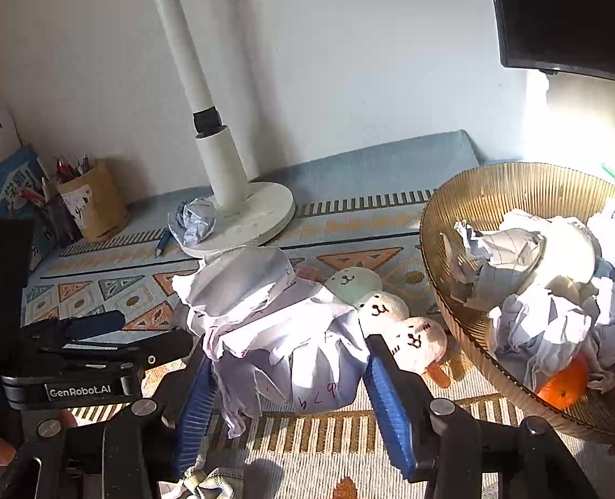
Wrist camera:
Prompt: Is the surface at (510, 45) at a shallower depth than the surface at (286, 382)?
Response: no

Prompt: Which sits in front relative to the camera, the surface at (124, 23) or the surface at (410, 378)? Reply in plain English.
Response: Closer: the surface at (410, 378)

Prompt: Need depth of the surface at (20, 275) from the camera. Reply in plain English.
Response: Its depth is about 0.124 meters.

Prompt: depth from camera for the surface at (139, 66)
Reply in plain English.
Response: That's 0.395 meters.

